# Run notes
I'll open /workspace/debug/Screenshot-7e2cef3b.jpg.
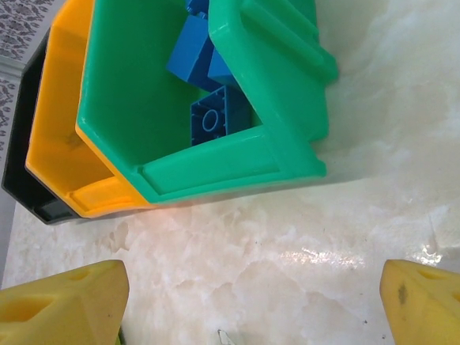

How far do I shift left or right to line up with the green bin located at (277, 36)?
0.8 centimetres to the right.
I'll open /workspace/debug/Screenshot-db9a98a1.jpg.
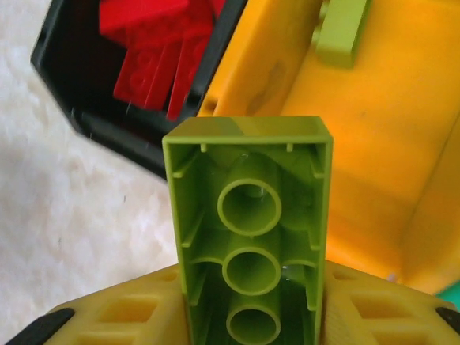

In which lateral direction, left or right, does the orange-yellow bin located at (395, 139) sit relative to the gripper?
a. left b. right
b
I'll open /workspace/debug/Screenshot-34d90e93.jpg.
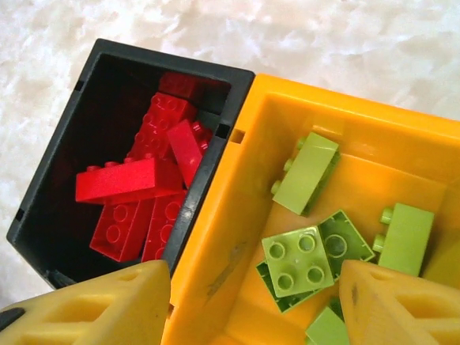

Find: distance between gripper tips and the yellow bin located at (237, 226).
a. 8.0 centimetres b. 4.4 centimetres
a
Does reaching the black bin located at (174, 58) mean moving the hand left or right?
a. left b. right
a
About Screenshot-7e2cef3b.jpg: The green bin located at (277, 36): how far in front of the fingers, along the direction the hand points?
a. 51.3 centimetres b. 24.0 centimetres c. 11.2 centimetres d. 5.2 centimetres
d
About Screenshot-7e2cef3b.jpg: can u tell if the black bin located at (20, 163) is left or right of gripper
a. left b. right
a
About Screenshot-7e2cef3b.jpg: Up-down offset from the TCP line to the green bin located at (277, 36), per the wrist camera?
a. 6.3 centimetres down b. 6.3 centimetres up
b
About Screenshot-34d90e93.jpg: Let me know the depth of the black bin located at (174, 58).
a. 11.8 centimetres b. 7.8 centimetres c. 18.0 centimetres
c
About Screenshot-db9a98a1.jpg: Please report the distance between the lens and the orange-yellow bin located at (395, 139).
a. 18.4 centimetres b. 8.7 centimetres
a
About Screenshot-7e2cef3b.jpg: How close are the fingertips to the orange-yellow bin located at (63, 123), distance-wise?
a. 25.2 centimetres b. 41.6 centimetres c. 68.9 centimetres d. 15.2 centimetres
a
